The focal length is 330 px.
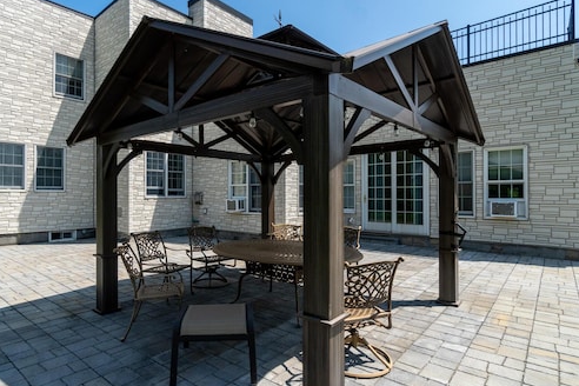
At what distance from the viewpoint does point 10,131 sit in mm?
9021

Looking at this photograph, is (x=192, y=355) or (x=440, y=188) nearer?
(x=192, y=355)

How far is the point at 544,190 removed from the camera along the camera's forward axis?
8119 mm

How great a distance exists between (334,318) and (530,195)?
26.5 ft

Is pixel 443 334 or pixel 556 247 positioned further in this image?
pixel 556 247

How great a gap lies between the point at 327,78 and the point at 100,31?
12092 millimetres

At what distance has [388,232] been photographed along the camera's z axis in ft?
33.4

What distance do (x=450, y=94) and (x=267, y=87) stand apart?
294 centimetres

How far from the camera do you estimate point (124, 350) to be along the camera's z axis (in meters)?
3.21

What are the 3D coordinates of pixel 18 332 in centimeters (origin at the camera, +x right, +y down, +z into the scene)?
(-314, 161, 353)

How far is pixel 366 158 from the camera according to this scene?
10610mm

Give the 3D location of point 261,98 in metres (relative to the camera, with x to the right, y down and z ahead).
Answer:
(-0.22, -0.71, 2.48)

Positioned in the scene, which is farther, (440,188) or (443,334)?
(440,188)

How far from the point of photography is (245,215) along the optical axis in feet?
35.9

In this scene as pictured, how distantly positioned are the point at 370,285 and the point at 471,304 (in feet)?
8.65

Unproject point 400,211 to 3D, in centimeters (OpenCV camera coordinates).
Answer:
(325, 54, 1007)

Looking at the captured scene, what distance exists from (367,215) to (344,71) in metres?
8.92

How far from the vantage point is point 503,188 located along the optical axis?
341 inches

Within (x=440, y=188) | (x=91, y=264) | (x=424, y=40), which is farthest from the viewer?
(x=91, y=264)

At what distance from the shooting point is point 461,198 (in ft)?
30.2

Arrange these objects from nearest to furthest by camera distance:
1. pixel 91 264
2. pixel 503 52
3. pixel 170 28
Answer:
1. pixel 170 28
2. pixel 91 264
3. pixel 503 52

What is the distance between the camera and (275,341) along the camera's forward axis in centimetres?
351

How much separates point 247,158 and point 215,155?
0.85 m
